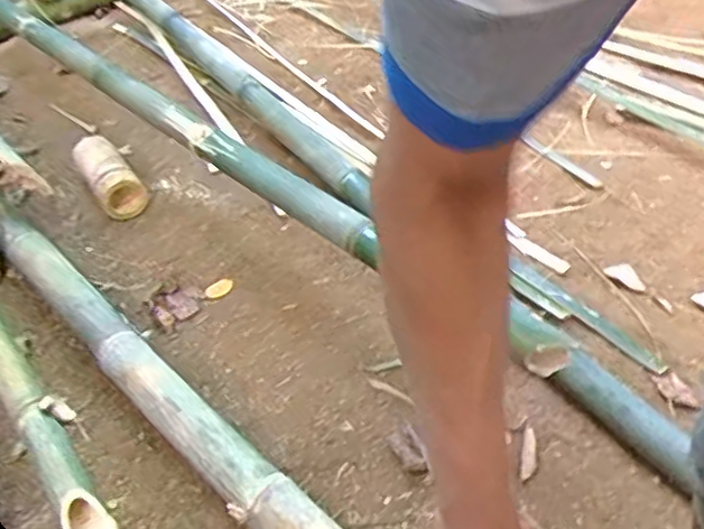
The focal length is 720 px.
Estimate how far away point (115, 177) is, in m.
1.68
